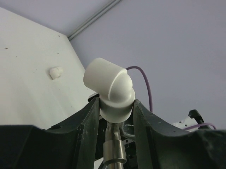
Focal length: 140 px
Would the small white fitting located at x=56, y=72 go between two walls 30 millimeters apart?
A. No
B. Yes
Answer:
A
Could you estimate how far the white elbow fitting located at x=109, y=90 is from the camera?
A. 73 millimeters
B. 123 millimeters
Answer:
B
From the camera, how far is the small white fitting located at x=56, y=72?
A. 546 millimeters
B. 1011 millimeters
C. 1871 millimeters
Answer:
A
